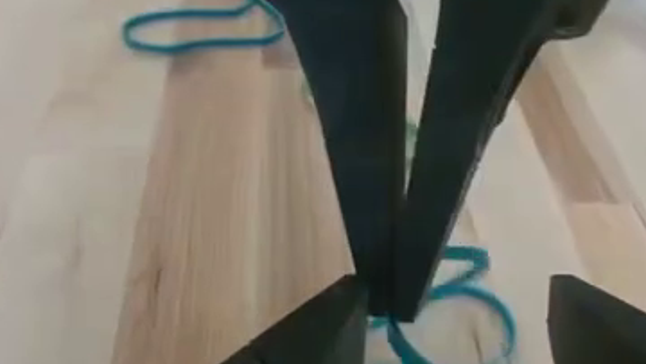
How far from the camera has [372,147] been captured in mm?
109

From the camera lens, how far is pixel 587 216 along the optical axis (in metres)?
0.248

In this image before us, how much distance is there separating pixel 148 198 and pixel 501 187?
0.148 metres

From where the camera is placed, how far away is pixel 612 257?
0.764 feet

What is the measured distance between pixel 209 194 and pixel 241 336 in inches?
2.50

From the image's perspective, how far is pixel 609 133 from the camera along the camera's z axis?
28.9 centimetres

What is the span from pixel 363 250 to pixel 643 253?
0.181 meters

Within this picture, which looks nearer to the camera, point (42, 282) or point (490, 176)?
point (42, 282)

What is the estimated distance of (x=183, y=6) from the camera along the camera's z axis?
1.066 ft

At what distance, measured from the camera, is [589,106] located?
0.303 metres

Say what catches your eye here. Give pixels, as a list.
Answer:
- teal rubber band (451, 334)

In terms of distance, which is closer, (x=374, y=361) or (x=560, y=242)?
(x=374, y=361)

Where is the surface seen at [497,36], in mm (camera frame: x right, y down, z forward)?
(30, -25, 97)

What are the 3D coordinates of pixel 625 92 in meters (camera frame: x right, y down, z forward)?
(0.174, -0.052, 0.316)

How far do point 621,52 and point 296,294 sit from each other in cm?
26.6

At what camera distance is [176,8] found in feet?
1.063

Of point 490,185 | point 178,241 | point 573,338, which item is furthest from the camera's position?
point 490,185

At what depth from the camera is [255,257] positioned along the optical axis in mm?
220
